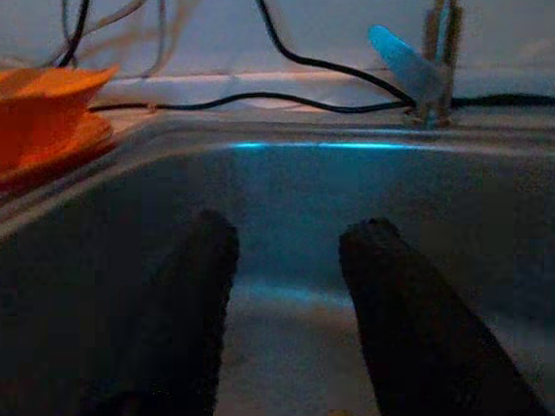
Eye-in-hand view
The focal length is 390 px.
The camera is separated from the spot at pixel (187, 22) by 39.1 cm.
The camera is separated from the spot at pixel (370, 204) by 31.6 cm.
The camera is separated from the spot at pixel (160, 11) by 39.1 cm.
